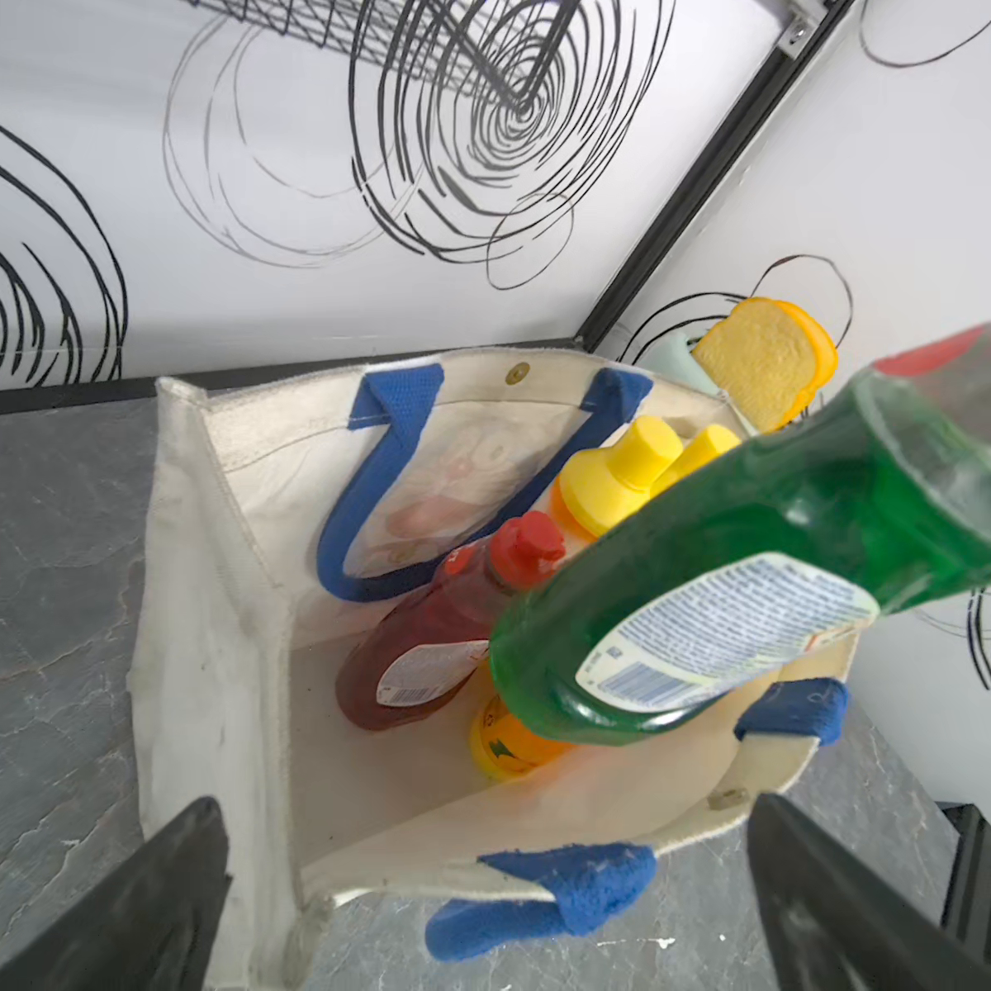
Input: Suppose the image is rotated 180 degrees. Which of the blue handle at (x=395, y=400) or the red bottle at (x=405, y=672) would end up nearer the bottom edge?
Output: the blue handle
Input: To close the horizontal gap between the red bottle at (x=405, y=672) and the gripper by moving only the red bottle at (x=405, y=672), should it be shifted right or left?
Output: right
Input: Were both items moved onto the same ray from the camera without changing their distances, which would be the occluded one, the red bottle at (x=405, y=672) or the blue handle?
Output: the red bottle
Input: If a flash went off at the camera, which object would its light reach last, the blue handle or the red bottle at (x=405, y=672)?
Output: the red bottle
